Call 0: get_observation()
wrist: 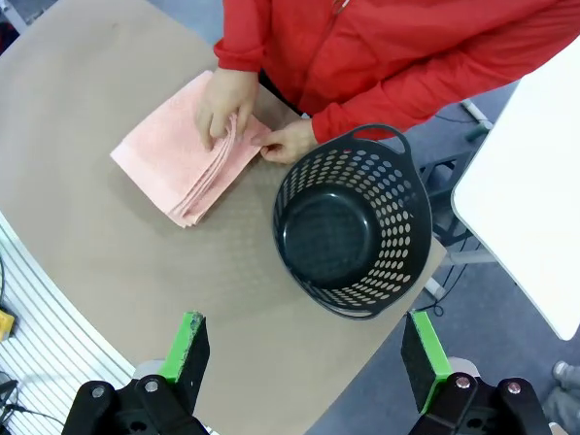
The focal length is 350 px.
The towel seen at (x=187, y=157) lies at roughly 24.6 inches from the camera.
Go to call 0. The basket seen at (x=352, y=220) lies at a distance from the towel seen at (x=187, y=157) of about 13.4 inches.
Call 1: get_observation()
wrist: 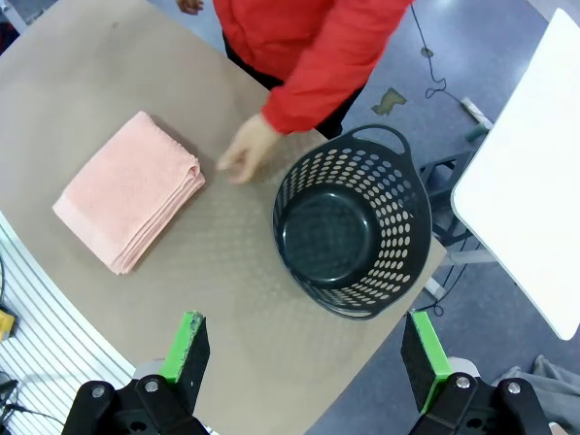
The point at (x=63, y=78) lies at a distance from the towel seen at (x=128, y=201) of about 15.4 inches.
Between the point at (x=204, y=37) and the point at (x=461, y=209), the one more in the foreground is the point at (x=461, y=209).
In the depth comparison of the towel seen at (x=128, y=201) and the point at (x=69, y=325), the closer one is the towel seen at (x=128, y=201).
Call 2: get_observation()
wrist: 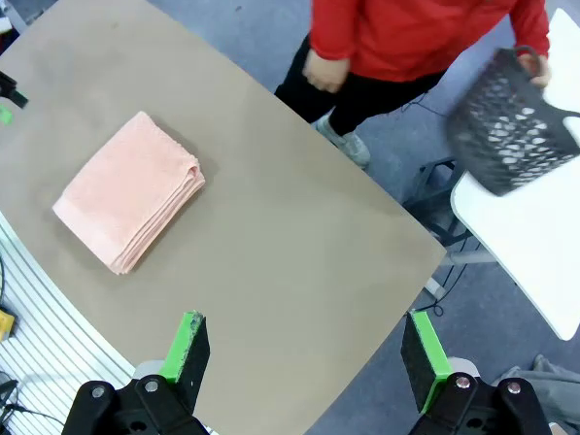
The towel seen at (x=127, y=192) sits 24.1 inches from the camera.
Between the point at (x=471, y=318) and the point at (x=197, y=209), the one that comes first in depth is the point at (x=197, y=209).
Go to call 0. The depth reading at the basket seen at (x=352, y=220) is 27.3 inches.
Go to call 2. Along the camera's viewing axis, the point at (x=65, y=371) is 27.4 inches out.
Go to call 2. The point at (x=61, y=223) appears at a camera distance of 24.5 inches.
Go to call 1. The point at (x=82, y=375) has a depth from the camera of 27.6 inches.
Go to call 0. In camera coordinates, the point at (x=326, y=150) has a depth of 20.4 inches.
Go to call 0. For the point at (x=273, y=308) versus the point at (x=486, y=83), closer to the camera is the point at (x=486, y=83).
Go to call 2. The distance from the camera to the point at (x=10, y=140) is 24.8 inches.
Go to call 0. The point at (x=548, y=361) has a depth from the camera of 65.8 inches.
